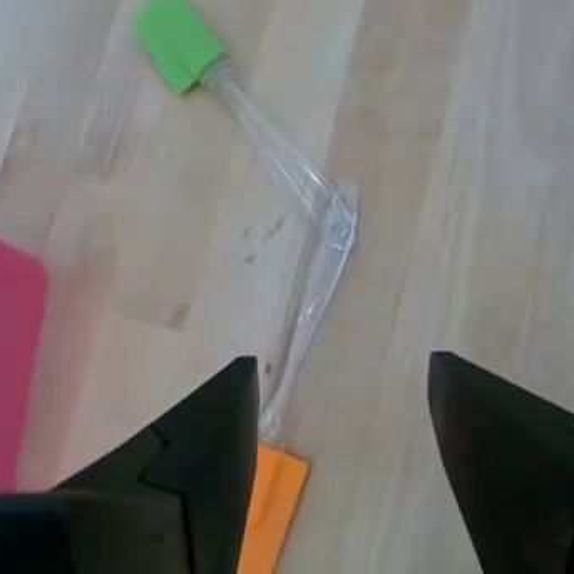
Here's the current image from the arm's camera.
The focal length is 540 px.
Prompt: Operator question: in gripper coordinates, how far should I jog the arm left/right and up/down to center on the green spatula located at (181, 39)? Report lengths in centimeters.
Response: 6.7 centimeters to the left, then 7.7 centimeters up

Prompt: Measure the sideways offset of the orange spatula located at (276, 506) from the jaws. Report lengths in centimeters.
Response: 1.6 centimeters to the left

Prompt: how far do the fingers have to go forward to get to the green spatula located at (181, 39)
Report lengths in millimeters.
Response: about 208 millimeters

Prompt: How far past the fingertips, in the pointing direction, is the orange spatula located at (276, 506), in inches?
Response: about 3.4 inches

